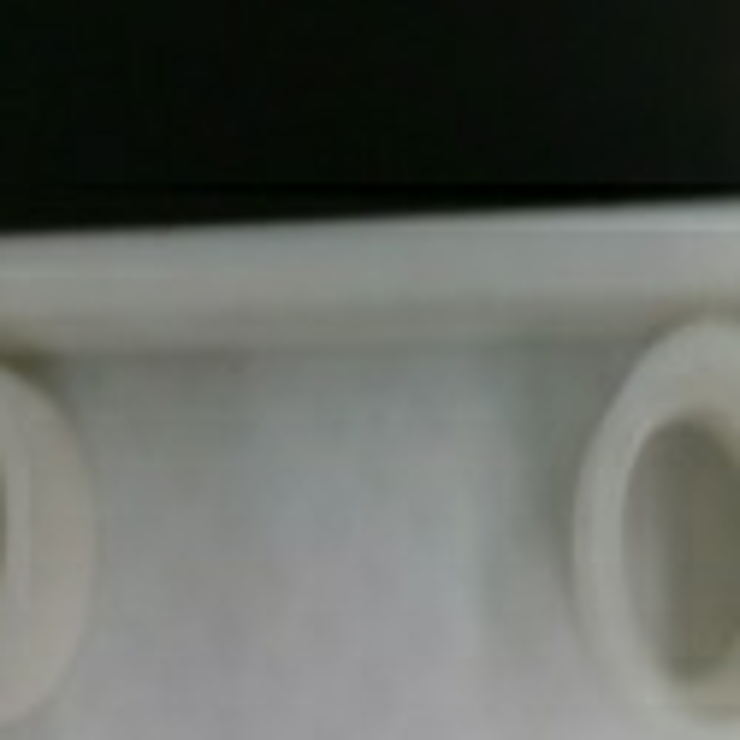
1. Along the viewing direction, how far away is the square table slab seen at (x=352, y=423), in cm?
It's roughly 16 cm from the lens.
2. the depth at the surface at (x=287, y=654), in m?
The depth is 0.16 m.
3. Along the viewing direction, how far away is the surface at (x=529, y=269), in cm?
13 cm from the camera.
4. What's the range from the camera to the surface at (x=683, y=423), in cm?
Estimated at 15 cm.
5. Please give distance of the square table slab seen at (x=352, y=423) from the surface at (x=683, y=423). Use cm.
5 cm or so.
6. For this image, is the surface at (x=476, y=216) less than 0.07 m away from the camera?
no
